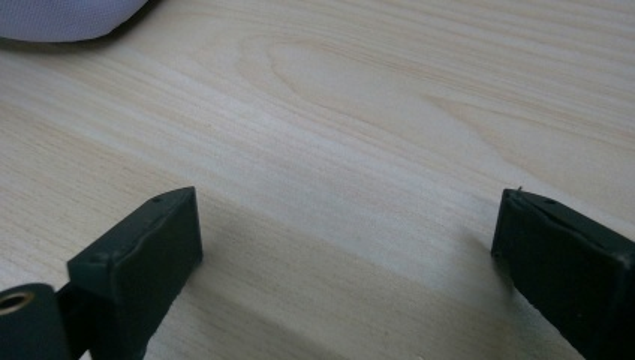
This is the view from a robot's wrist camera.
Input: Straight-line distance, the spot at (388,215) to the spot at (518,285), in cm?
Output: 4.0 centimetres
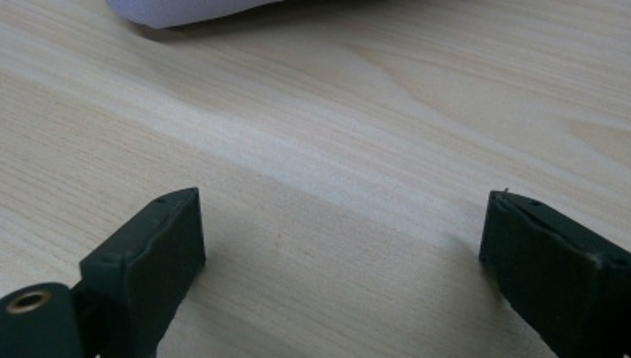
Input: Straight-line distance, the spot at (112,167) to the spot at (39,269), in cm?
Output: 3.7 centimetres
